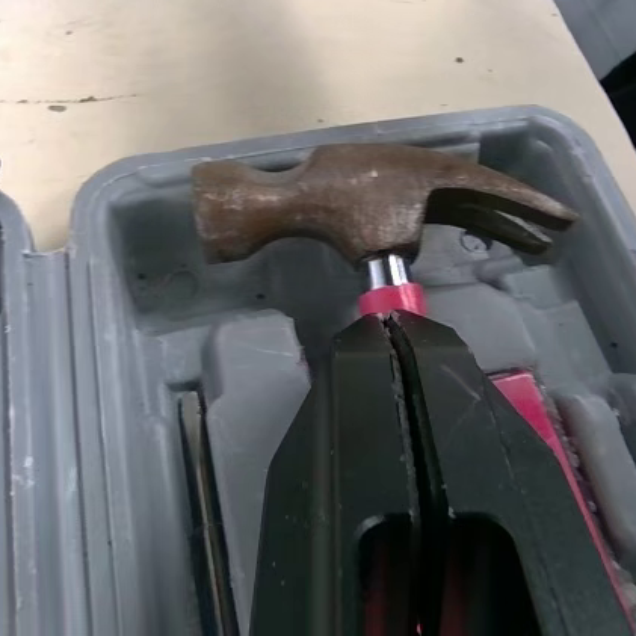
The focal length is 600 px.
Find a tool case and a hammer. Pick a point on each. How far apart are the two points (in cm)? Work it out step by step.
Tool case: at (68, 352), depth ~ 10.9 cm
Hammer: at (364, 198), depth ~ 11.4 cm
Offset across the image ~ 6.2 cm
Depth offset = 11.4 - 10.9 = 0.5 cm
Total distance = sqrt(offset across the image**2 + depth offset**2) = sqrt(6.2**2 + 0.5**2) = 6.2 cm
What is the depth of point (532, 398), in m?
0.113
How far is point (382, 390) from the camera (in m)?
0.074
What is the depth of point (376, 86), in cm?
17.1
